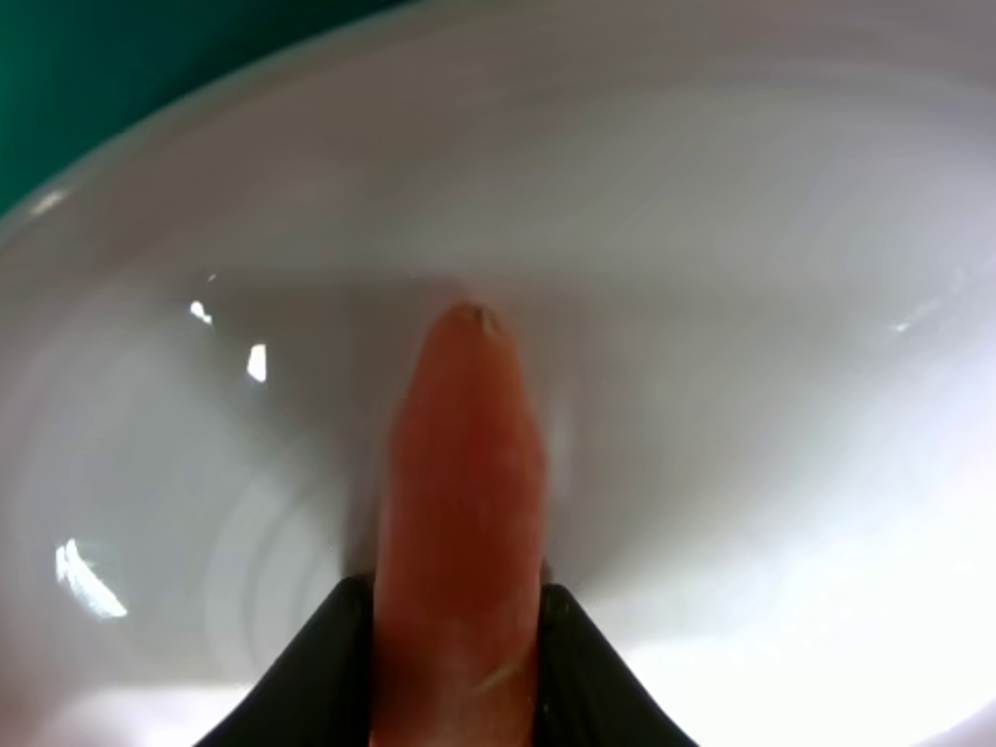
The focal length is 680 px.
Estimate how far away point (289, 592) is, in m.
0.10
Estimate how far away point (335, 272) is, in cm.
7.1
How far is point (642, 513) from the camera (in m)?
0.09
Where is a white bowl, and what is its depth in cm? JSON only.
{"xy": [762, 196], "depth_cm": 6.9}
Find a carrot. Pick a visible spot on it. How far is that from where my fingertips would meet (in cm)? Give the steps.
Where the fingertips would meet: at (445, 614), depth ≈ 9.5 cm
Carrot: at (461, 511), depth ≈ 7.7 cm
Ahead = object depth - fingertip depth = 7.7 - 9.5 = -1.8 cm
Right of the fingertips ≈ 0.2 cm
Down from the fingertips ≈ -1.8 cm
Straight-line distance = √(ahead² + right² + down²) = √((-1.8)² + 0.2² + (-1.8)²) = 2.6 cm
